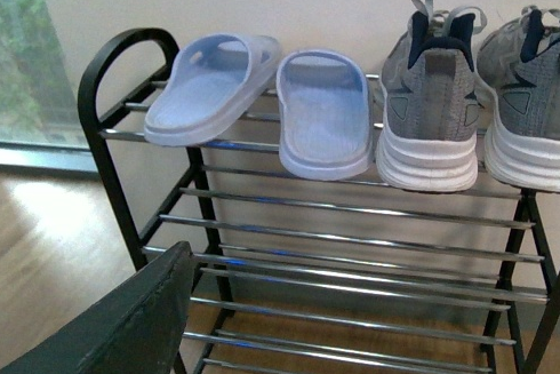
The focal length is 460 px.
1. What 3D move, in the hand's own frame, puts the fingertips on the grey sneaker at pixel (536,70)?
0.123m to the right, then 0.036m down, then 0.225m forward
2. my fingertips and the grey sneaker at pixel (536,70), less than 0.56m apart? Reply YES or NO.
YES
